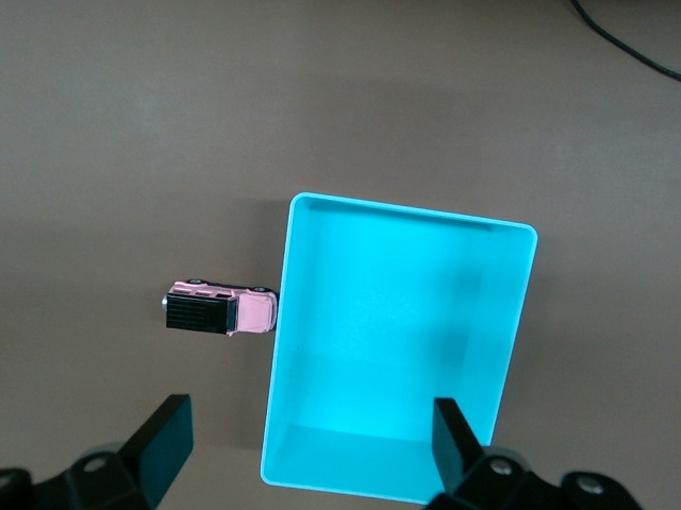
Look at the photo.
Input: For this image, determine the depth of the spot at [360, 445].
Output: Close to 19.8 inches.
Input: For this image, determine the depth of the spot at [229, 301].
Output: Close to 17.8 inches.
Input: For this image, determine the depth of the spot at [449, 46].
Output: Close to 17.9 inches.
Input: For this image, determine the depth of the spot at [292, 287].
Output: Close to 17.6 inches.
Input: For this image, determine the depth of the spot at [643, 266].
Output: Close to 19.2 inches.
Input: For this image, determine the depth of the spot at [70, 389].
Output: Close to 20.8 inches.
